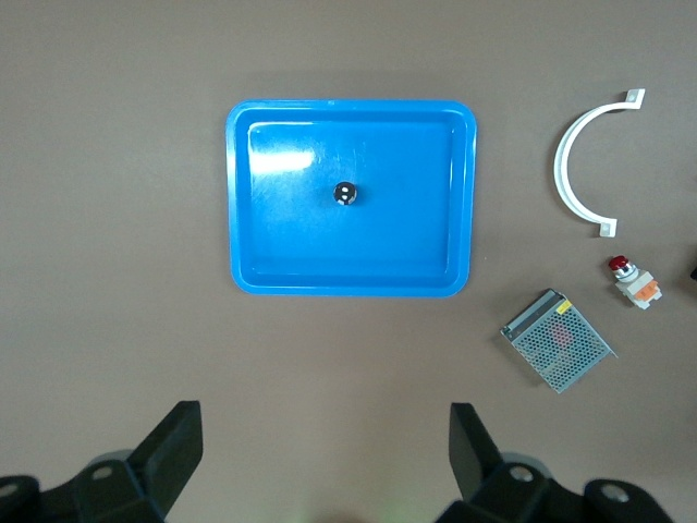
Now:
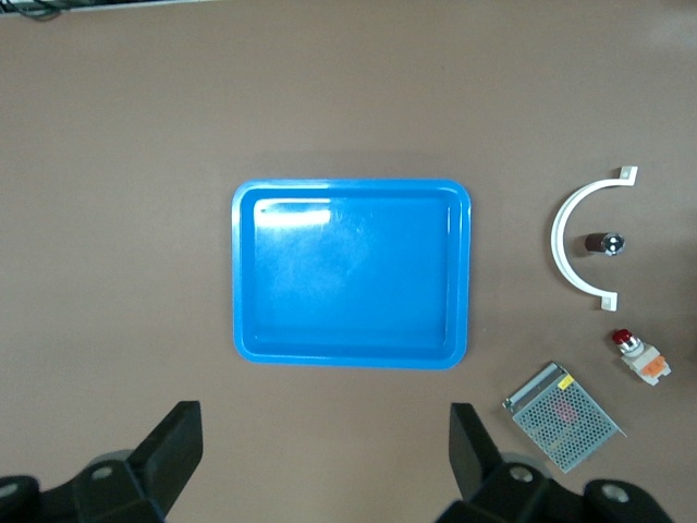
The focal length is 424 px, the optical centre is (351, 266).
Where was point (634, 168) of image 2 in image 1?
[641, 91]
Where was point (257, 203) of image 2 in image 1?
[252, 126]
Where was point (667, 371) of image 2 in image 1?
[658, 295]
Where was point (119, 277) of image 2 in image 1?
[104, 208]
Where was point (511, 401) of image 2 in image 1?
[509, 328]
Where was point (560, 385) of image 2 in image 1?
[558, 310]
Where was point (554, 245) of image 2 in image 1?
[558, 171]
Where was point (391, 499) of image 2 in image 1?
[391, 425]
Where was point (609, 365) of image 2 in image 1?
[604, 291]
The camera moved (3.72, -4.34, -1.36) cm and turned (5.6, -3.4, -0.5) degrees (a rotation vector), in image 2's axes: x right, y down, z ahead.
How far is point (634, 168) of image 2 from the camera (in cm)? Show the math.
Match in image 1: (641, 91)
Lens distortion: small
With the camera's turn undone = (641, 91) rotated by (-5.6, 3.4, 0.5) degrees = (670, 134)
Disparity in x = 670 - 634 = 36 px
Pixels from centre = 670 - 351 = 319 px
Depth = (focal length × move right - pixels from centre × move ahead) / disparity = (424 × 3.72 - 319 × (-1.36)) / 36 = (1577.28 - (-433.84)) / 36 = 2011.12 / 36 = 55.9 cm
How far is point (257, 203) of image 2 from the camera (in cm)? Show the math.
Match in image 1: (252, 126)
Lens distortion: small
With the camera's turn undone = (252, 126) rotated by (-5.6, 3.4, 0.5) degrees = (281, 171)
Disparity in y = 171 - 203 = -32 px
Pixels from centre = 171 - 266 = -95 px
Depth = (focal length × move down - pixels from centre × move ahead) / disparity = (424 × (-4.34) - (-95) × (-1.36)) / (-32) = (-1840.16 - 129.2) / (-32) = -1969.36 / (-32) = 61.5 cm
